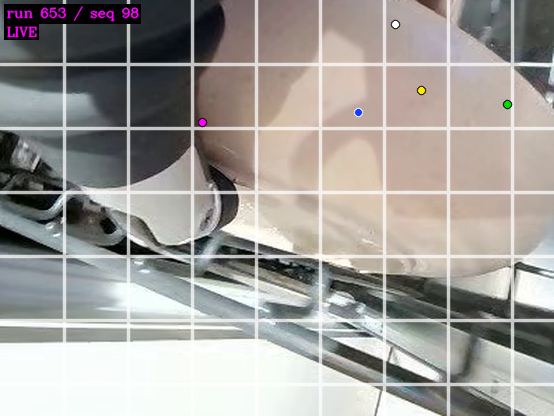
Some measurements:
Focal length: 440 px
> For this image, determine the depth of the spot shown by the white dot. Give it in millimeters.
76 millimeters
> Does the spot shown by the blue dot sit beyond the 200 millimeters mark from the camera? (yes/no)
no
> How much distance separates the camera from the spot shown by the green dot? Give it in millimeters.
88 millimeters
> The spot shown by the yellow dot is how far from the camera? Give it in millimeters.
79 millimeters
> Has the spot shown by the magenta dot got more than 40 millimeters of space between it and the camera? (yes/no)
yes
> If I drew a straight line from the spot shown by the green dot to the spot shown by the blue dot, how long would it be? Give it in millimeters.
33 millimeters
